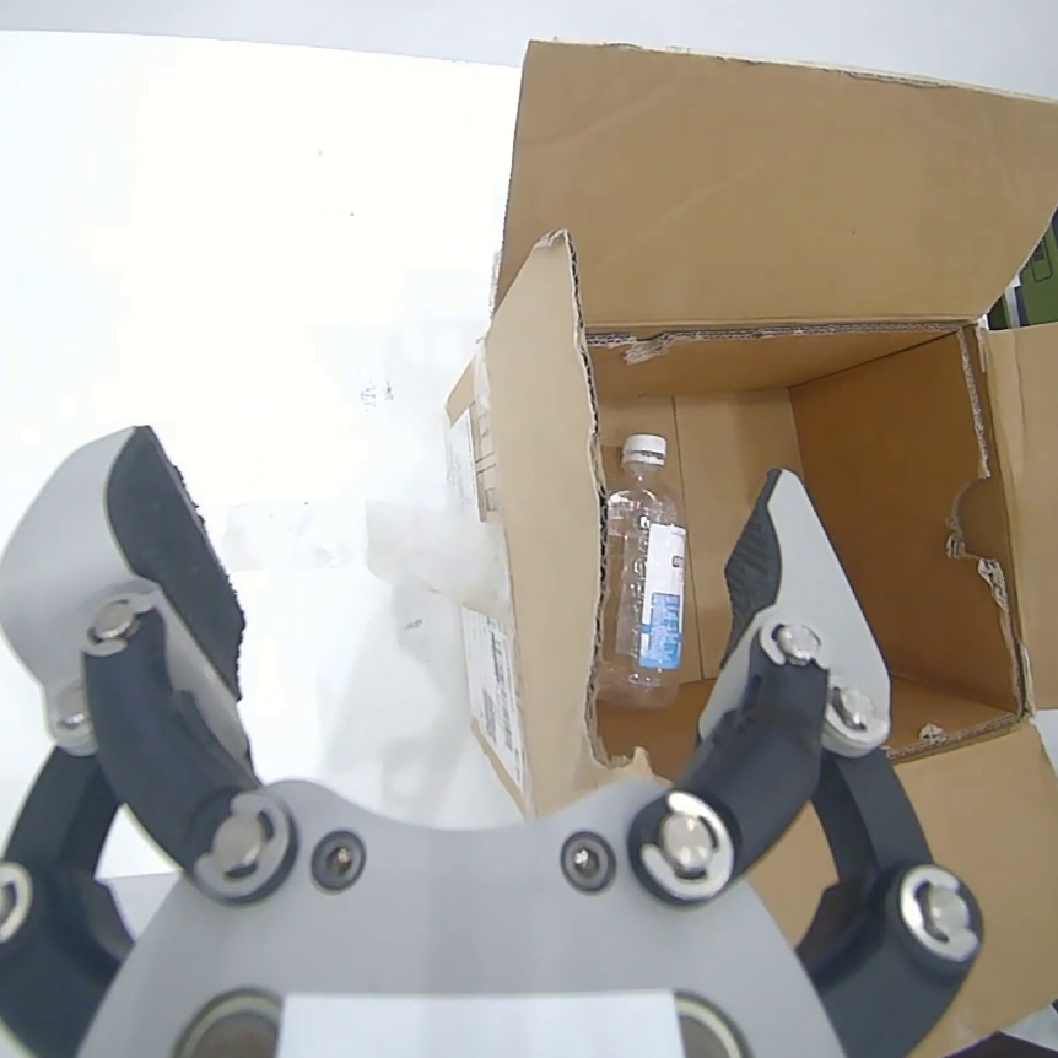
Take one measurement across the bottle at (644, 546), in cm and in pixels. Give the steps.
Real size: about 18.5 cm
Endpoints: (637, 707), (650, 435)
Apparent size = sqrt((650 - 637)^2 + (707 - 435)^2) = 272 px
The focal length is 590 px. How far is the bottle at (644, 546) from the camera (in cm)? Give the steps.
Distance from the camera = focal length * real size / apparent size = 590 * 18.5 / 272 = 40.1 cm
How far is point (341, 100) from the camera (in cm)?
45.0
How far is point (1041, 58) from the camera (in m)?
1.552
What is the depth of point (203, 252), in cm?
41.6
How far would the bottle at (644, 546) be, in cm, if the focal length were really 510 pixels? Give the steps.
Distance from the camera = focal length * real size / apparent size = 510 * 18.5 / 272 = 34.7 cm
